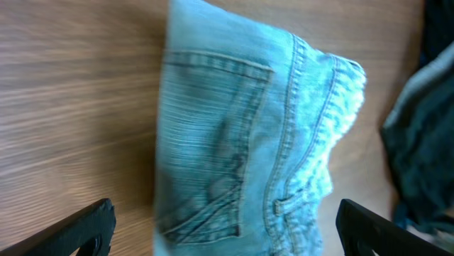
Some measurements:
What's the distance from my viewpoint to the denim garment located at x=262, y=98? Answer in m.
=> 0.155 m
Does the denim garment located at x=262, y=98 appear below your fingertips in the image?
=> No
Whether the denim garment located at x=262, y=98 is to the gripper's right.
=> Yes
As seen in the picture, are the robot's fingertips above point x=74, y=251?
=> Yes
